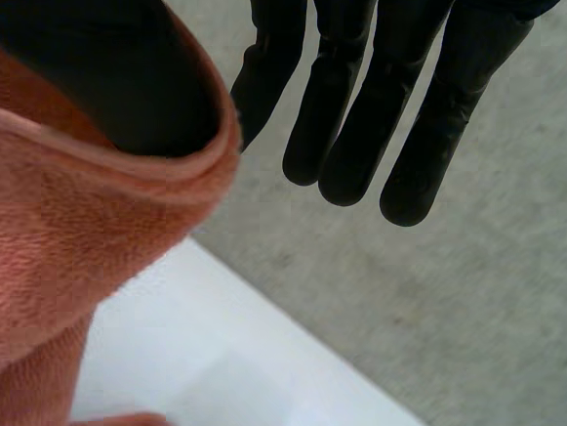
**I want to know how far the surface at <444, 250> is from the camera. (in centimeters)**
around 56.1 centimeters

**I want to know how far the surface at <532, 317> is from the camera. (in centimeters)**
around 53.1 centimeters

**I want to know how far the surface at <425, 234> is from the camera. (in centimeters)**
around 56.7 centimeters

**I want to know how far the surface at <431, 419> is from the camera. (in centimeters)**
around 58.9 centimeters

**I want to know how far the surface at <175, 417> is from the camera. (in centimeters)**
around 35.2 centimeters

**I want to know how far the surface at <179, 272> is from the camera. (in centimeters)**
around 56.6 centimeters

